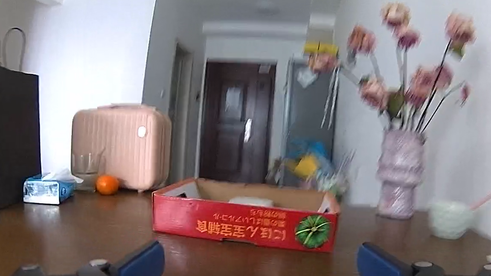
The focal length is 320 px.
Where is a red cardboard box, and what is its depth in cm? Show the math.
Position in the image: (193, 207)
Opposite edges: (152, 201), (336, 224)
Size in pixels = √((336 - 152)² + (224 - 201)²) = 185 px
True size ≈ 31.9 cm
Depth = focal length × true size / size in pixels = 320 × 31.9 / 185 = 55.2 cm
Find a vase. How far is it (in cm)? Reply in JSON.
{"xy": [402, 165], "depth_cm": 78.5}
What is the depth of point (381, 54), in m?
1.744
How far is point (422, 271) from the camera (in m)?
0.083
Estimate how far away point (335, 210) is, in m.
0.542
